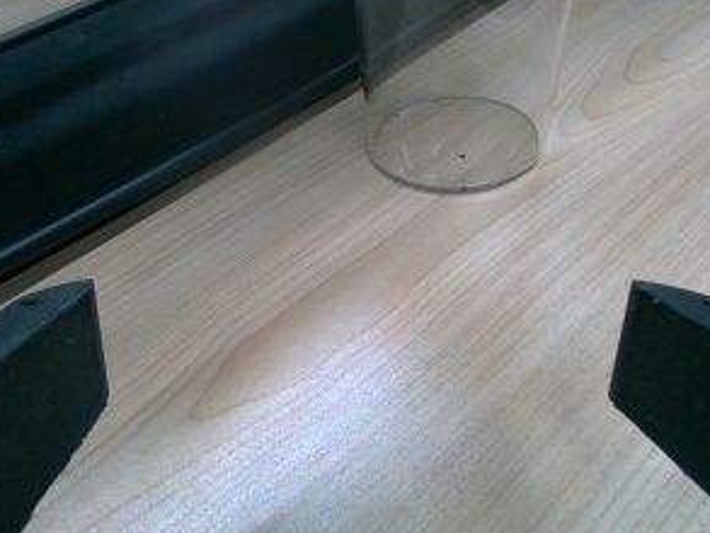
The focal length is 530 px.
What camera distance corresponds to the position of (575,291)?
0.492ft

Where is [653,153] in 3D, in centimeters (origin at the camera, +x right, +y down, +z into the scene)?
(10.0, -3.8, 18.7)

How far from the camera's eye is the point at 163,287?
164 millimetres

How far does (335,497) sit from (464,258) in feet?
0.262

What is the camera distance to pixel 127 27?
0.935 feet

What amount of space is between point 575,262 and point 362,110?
0.112 meters

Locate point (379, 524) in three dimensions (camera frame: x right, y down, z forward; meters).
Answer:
(0.005, 0.055, 0.112)

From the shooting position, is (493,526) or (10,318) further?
(493,526)

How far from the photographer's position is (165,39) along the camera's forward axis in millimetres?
268

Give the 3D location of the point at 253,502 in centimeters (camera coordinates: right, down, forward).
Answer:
(-2.3, 5.3, 11.6)

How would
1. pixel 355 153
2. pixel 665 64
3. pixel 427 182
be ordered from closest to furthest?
pixel 427 182 < pixel 355 153 < pixel 665 64

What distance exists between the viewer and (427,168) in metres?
0.177

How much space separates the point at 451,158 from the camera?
17.2 cm

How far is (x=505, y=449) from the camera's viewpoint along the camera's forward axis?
0.121 m

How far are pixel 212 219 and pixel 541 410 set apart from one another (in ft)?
0.401

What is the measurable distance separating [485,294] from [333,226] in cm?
5.5

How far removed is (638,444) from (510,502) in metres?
0.032

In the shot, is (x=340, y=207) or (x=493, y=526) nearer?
(x=493, y=526)

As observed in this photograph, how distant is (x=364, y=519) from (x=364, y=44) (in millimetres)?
134

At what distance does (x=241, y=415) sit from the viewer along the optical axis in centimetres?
13.1

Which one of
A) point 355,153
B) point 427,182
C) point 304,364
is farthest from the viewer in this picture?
point 355,153

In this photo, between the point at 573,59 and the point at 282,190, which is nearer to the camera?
the point at 282,190

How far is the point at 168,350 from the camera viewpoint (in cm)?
14.7
